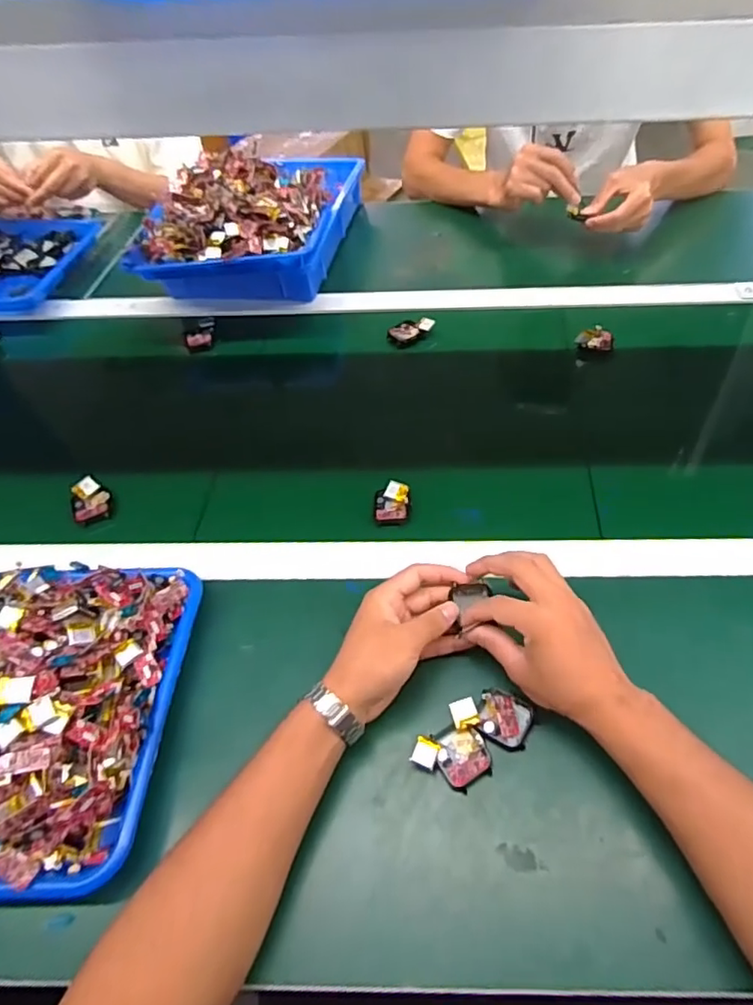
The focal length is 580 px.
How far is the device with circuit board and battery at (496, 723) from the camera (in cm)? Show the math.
Opposite edges: (449, 704), (527, 737)
Actual span ≈ 6.8 cm
Apparent span = √((527 − 449)² + (737 − 704)²) = 85 px
Depth = focal length × actual span ÷ apparent span = 580 × 6.8 ÷ 85 = 46.4 cm
